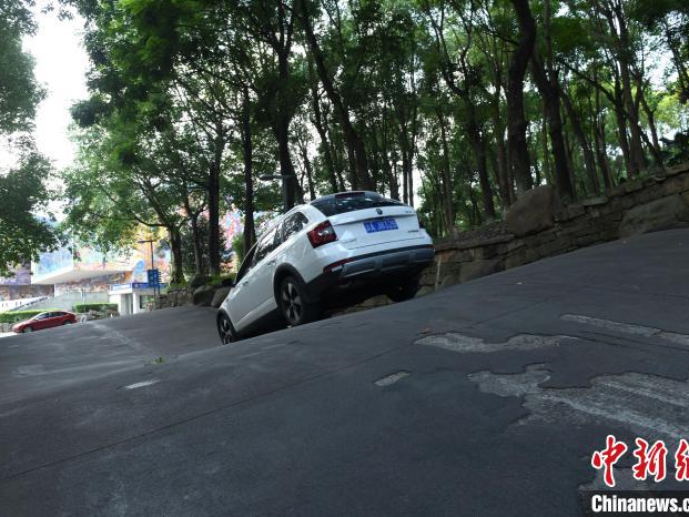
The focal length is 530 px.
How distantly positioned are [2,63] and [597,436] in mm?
23706

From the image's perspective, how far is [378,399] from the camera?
3226mm

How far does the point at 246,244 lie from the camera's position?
21.7 m

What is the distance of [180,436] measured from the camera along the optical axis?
2964 mm

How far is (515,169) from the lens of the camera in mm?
13722

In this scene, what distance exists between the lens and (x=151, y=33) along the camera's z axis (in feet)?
44.7

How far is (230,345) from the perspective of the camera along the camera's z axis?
6279 mm

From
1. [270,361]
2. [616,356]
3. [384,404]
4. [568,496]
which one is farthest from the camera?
[270,361]

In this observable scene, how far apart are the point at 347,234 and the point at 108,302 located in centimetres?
7076

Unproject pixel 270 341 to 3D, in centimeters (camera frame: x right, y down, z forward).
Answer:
(-80, 89, 575)

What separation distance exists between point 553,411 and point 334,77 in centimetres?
1668

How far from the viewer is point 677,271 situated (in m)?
7.01

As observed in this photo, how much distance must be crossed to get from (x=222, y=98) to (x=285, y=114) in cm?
671

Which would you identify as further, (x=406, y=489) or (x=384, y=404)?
(x=384, y=404)

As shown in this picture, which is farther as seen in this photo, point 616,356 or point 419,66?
point 419,66

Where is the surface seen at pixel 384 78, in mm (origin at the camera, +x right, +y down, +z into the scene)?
(1364, -6169, 18186)

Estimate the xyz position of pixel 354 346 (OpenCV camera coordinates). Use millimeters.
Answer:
(87, 778, 4687)

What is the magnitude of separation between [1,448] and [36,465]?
52 centimetres

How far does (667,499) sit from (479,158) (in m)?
21.2

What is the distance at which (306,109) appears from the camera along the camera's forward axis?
71.4 ft

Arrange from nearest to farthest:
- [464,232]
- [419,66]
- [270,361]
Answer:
[270,361]
[464,232]
[419,66]

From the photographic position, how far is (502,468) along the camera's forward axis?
2277 millimetres

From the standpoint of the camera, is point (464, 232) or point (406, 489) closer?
point (406, 489)
